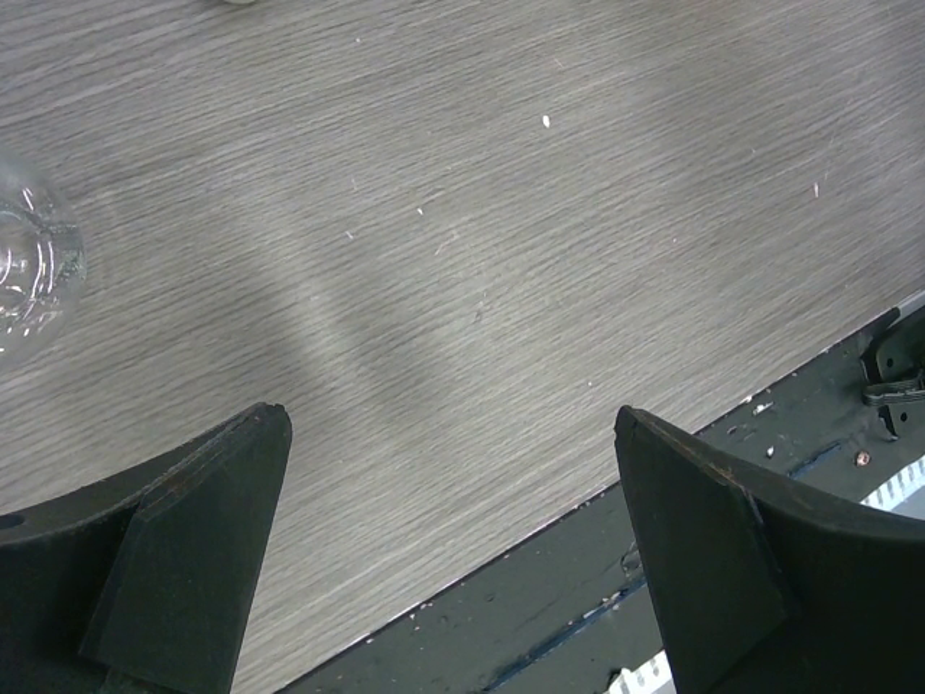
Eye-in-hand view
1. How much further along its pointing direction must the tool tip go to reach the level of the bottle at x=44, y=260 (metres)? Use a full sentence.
In the pointing direction, the distance still to close between the jaws and the bottle at x=44, y=260 is 0.084 metres.
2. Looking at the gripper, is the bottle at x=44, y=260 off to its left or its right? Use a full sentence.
The lateral correction needed for the bottle at x=44, y=260 is to the left.
